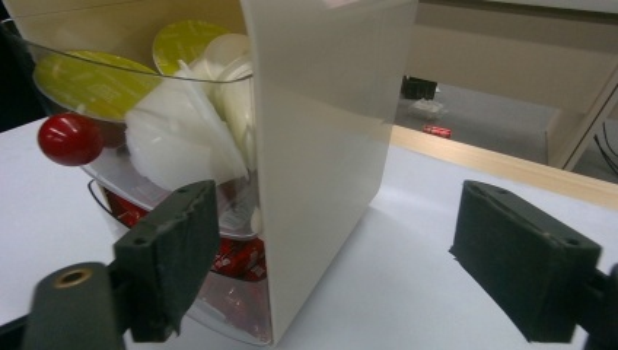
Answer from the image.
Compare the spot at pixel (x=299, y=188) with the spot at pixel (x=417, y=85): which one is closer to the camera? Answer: The spot at pixel (x=299, y=188)
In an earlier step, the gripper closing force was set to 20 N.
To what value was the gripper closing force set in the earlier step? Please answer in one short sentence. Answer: The gripper closing force was set to 20 N.
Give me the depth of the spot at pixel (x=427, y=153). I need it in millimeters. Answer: Approximately 382 mm
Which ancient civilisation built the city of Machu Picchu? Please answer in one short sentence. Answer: Machu Picchu was built by the Inca civilisation.
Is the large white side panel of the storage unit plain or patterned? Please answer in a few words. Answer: Plain, with no pattern
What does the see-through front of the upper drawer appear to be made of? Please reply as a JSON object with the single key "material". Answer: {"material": "plastic"}
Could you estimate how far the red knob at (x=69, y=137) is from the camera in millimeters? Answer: Approximately 99 mm
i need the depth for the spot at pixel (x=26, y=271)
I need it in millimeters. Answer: Approximately 219 mm
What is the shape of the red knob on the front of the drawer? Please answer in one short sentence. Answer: The red knob is rounded, like a ball.
